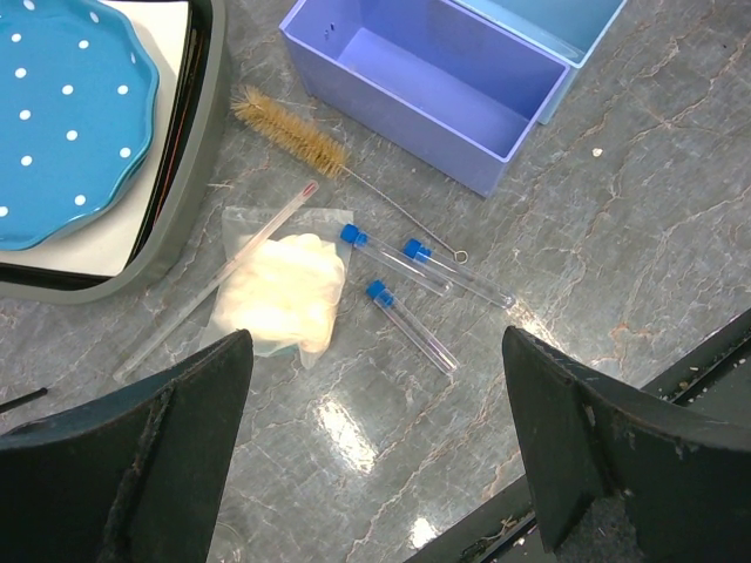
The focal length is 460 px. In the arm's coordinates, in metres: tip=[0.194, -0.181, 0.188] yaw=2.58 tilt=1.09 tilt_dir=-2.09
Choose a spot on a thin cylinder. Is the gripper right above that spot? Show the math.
Thin cylinder: at (394, 310)
Where the gripper would land: (397, 362)
Offset right in the image ~ -0.001 m
Offset up in the image ~ 0.036 m
Image right, in the arm's axes = (cos(yaw), sin(yaw)) = (cos(2.58), sin(2.58)) = (-0.846, 0.533)
Image up, in the arm's axes = (-sin(yaw), cos(yaw)) = (-0.533, -0.846)
Move = offset right * image right + offset up * image up = -0.001 * (-0.846, 0.533) + 0.036 * (-0.533, -0.846) = (-0.018, -0.031) m
Goal = tip + move = (0.194, -0.181) + (-0.018, -0.031) = (0.176, -0.212) m
Distance to move = sqrt((-0.018)**2 + (-0.031)**2) = 0.036 m
Lined up (within 0.02 m)? 0.036 >= 0.02, so no
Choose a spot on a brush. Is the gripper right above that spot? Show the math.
Brush: at (293, 134)
Where the gripper would land: (397, 362)
Offset right in the image ~ -0.073 m
Offset up in the image ~ 0.163 m
Image right, in the arm's axes = (cos(yaw), sin(yaw)) = (cos(2.58), sin(2.58)) = (-0.846, 0.533)
Image up, in the arm's axes = (-sin(yaw), cos(yaw)) = (-0.533, -0.846)
Move = offset right * image right + offset up * image up = -0.073 * (-0.846, 0.533) + 0.163 * (-0.533, -0.846) = (-0.025, -0.177) m
Goal = tip + move = (0.194, -0.181) + (-0.025, -0.177) = (0.169, -0.358) m
Distance to move = sqrt((-0.025)**2 + (-0.177)**2) = 0.179 m
Lined up (within 0.02 m)? 0.179 >= 0.02, so no
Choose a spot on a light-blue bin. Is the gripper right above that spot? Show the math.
Light-blue bin: at (567, 28)
Where the gripper would land: (397, 362)
Offset right in the image ~ 0.130 m
Offset up in the image ~ 0.242 m
Image right, in the arm's axes = (cos(yaw), sin(yaw)) = (cos(2.58), sin(2.58)) = (-0.846, 0.533)
Image up, in the arm's axes = (-sin(yaw), cos(yaw)) = (-0.533, -0.846)
Move = offset right * image right + offset up * image up = 0.130 * (-0.846, 0.533) + 0.242 * (-0.533, -0.846) = (-0.239, -0.135) m
Goal = tip + move = (0.194, -0.181) + (-0.239, -0.135) = (-0.045, -0.316) m
Distance to move = sqrt((-0.239)**2 + (-0.135)**2) = 0.274 m
Lined up (within 0.02 m)? 0.274 >= 0.02, so no
